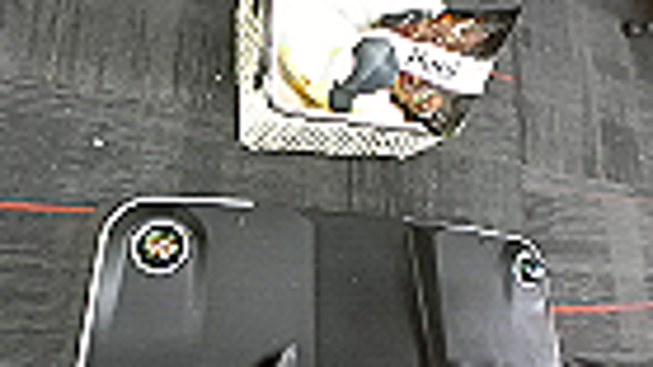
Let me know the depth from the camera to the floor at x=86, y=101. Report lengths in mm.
689 mm
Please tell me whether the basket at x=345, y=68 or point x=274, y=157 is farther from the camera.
point x=274, y=157
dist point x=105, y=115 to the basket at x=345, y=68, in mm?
393 mm
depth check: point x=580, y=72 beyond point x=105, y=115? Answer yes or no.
yes
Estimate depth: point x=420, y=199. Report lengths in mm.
950 mm
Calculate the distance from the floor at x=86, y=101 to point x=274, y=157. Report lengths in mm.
319 mm
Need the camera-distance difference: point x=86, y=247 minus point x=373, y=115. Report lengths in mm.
-127 mm
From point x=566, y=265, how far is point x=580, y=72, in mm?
636 mm
